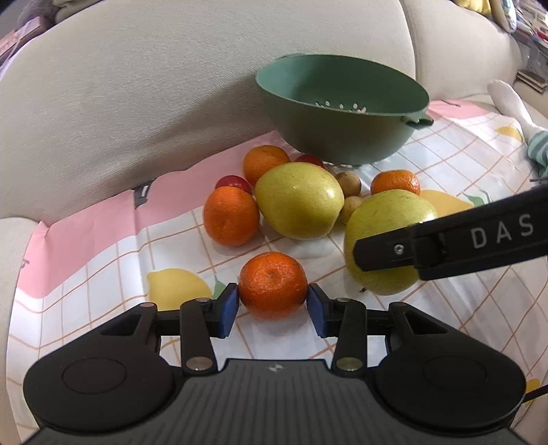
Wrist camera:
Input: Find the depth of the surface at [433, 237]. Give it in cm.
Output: Approximately 7.5cm.
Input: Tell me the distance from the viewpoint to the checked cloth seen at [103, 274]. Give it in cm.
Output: That's 20.0cm.
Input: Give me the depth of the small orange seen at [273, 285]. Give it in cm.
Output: I'd say 13.5cm.
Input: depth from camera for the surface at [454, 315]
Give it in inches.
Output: Close to 6.0in.
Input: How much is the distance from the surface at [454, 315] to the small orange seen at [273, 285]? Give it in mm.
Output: Around 145mm, point to point.
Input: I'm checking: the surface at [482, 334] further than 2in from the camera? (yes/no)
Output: Yes
